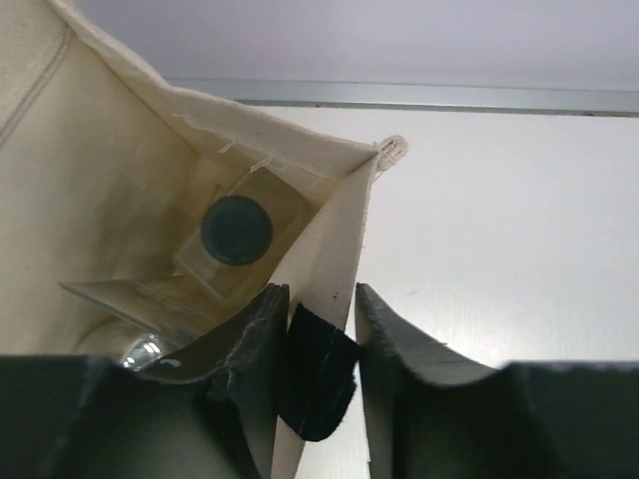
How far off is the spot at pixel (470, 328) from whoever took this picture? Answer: The spot at pixel (470, 328) sits about 36.2 cm away.
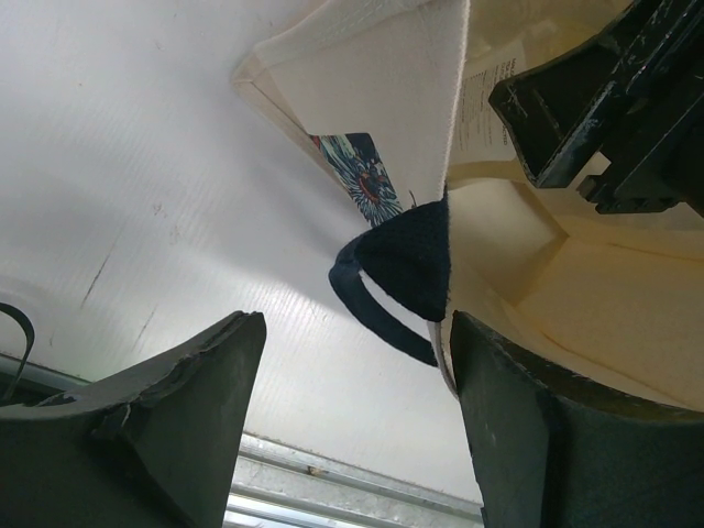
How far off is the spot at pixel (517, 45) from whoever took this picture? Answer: The spot at pixel (517, 45) sits about 27.8 cm away.
